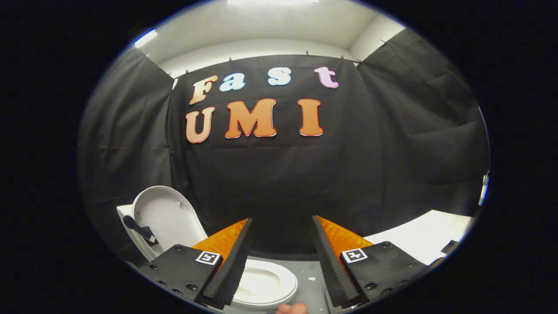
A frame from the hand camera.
<question>Depth to the black cloth wall at column 279, row 174, please. In cm, please. Tell me briefly.</question>
<answer>Somewhere near 99.2 cm.</answer>
<question>Tell me how far into the scene the spot at pixel column 175, row 154 sits, measured from the camera. In cm, please. Tell me briefly.</question>
<answer>Roughly 108.3 cm from the viewpoint.</answer>
<question>What is the true 3D distance from the spot at pixel column 257, row 128 to the black cloth wall at column 279, row 174 in cm? Tell me briefly.</question>
<answer>Close to 41.8 cm.</answer>
